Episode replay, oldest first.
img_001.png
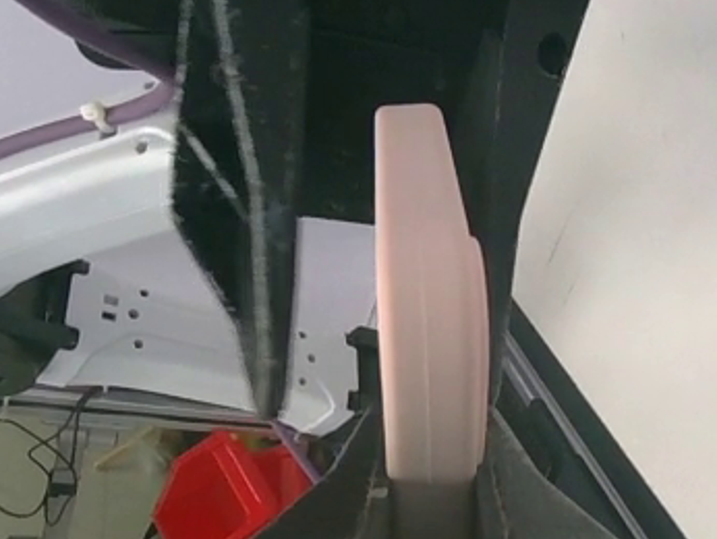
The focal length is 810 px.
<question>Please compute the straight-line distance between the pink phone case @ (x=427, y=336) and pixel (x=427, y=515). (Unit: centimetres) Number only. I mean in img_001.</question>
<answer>2.6</answer>
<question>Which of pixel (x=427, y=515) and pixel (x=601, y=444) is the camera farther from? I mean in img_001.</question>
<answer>pixel (x=601, y=444)</answer>
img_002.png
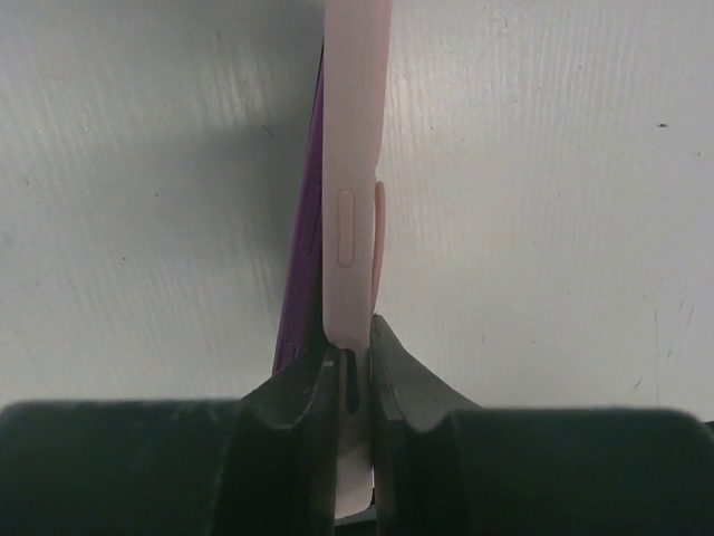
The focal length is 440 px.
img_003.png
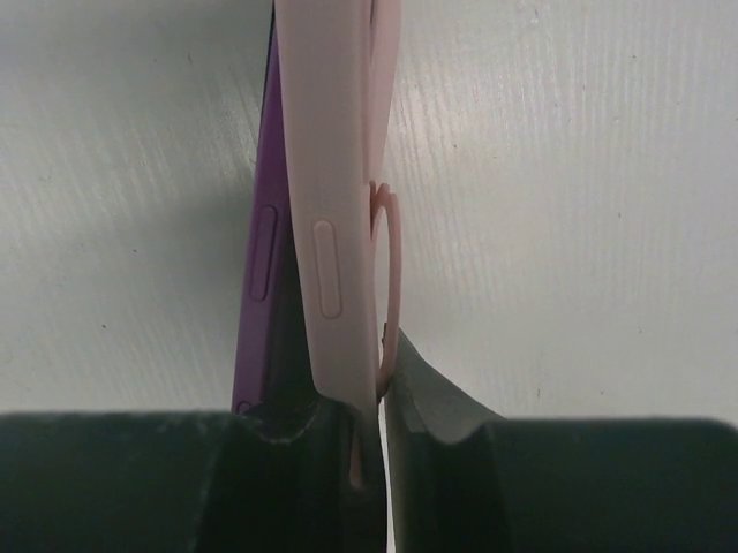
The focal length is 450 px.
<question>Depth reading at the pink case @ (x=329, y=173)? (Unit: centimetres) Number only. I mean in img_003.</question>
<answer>6.8</answer>
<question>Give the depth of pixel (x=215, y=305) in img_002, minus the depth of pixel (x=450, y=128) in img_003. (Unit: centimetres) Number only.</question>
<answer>5.2</answer>
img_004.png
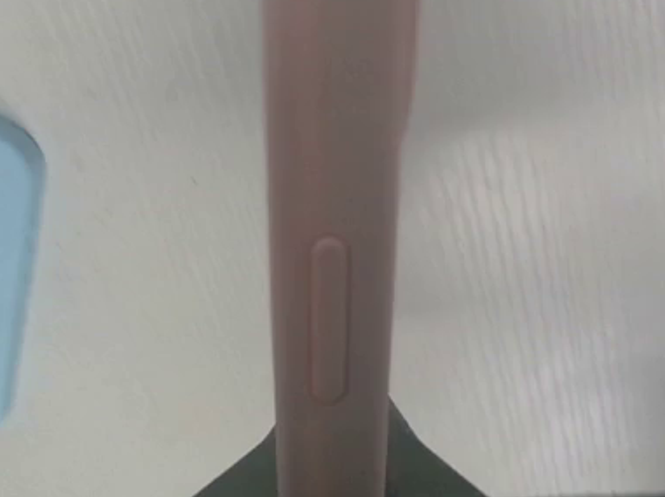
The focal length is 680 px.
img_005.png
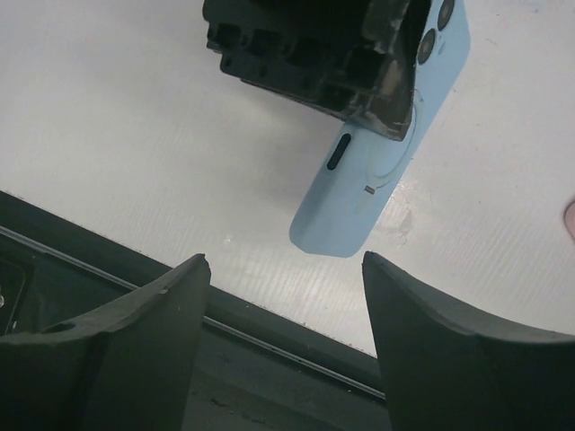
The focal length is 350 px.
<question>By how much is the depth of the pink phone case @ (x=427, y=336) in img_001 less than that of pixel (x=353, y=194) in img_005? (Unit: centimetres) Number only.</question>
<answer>8.6</answer>
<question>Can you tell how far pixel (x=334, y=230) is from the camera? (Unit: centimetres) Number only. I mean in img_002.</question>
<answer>10.1</answer>
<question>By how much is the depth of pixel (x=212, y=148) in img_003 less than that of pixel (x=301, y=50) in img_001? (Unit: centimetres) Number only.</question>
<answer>3.1</answer>
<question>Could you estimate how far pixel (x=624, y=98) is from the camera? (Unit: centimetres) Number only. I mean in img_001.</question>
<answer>56.2</answer>
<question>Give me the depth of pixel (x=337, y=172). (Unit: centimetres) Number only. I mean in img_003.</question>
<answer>6.8</answer>
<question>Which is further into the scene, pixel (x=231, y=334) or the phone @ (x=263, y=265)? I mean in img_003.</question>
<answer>pixel (x=231, y=334)</answer>
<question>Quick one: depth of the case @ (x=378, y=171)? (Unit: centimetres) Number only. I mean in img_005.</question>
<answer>18.9</answer>
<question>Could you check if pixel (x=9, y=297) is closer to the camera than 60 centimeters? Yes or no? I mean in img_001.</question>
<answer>Yes.</answer>
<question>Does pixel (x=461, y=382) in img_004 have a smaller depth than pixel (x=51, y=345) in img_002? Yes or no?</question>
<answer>No.</answer>
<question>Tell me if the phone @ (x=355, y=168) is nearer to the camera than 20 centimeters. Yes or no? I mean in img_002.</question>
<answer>Yes.</answer>
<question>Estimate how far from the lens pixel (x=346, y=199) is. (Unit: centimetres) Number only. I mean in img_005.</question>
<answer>18.2</answer>
